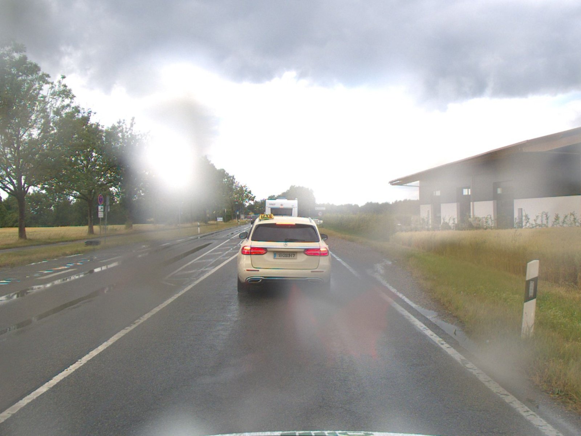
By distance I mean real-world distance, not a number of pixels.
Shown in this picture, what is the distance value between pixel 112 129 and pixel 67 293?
4742 cm

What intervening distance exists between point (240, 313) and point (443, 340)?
10.6 feet

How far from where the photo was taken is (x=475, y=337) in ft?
24.9

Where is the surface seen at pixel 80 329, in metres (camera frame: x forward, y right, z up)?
(7.99, -2.86, -1.45)

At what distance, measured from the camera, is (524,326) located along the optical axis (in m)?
6.54

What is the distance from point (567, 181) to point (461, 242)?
30731 millimetres

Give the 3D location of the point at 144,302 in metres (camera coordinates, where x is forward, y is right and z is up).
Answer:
(10.30, -2.56, -1.40)

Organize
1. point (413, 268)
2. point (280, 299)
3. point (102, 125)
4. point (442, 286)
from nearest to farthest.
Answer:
point (280, 299) < point (442, 286) < point (413, 268) < point (102, 125)

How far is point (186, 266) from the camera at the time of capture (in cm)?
1768

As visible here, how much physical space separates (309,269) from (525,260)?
985 centimetres

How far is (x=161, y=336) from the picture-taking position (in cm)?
754

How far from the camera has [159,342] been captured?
23.1 ft

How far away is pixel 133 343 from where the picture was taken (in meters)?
7.05

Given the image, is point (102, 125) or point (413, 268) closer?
point (413, 268)

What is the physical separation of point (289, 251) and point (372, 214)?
138 ft

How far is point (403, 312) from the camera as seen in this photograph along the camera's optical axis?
9339mm

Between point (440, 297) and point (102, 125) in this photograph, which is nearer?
point (440, 297)

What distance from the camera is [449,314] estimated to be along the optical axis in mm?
9130

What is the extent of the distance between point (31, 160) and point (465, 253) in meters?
27.3

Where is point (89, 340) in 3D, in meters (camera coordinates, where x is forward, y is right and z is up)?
(7.26, -2.47, -1.44)

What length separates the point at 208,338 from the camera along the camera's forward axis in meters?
7.36

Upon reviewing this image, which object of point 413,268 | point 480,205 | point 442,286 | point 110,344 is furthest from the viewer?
point 480,205

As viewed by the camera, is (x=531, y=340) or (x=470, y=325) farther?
(x=470, y=325)
